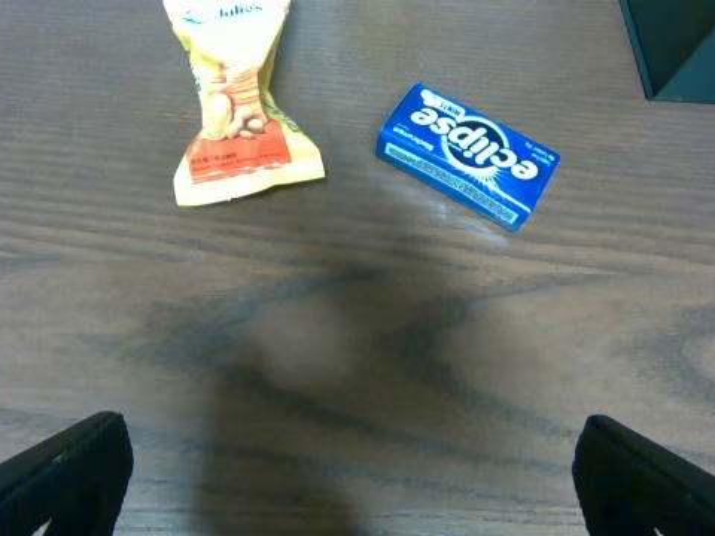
**Lateral offset direction of the yellow-orange snack packet relative to the TCP: left or right?
a) right
b) left**
b

**Which gripper-frame move puts the fingers right at the blue Eclipse gum box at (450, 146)?
a) left by 1.8 inches, up by 1.0 inches, forward by 5.8 inches
b) right by 1.8 inches, up by 1.0 inches, forward by 5.8 inches
c) left by 1.8 inches, down by 1.0 inches, forward by 5.8 inches
d) right by 1.8 inches, down by 1.0 inches, forward by 5.8 inches**
b

**How deep is the yellow-orange snack packet relative to the fingertips, in the gripper's pointing direction?
a) 10.4 inches
b) 5.5 inches
c) 2.9 inches**
b

**Please report the up or down distance, in the wrist camera image, between the gripper's pointing line and the yellow-orange snack packet.
a) down by 1.0 inches
b) up by 1.0 inches**
b

